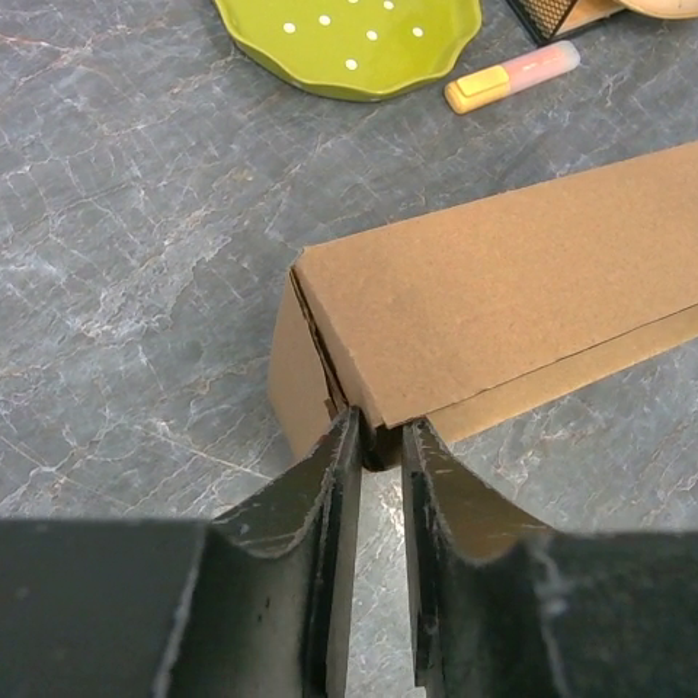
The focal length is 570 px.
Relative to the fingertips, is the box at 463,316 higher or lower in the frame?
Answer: higher
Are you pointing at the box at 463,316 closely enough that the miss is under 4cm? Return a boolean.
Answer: true
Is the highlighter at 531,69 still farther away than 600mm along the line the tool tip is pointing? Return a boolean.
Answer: false
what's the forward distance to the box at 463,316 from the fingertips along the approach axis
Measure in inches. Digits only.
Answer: 1.1
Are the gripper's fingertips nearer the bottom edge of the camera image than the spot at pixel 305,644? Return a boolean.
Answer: false
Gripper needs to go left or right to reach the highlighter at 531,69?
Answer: right
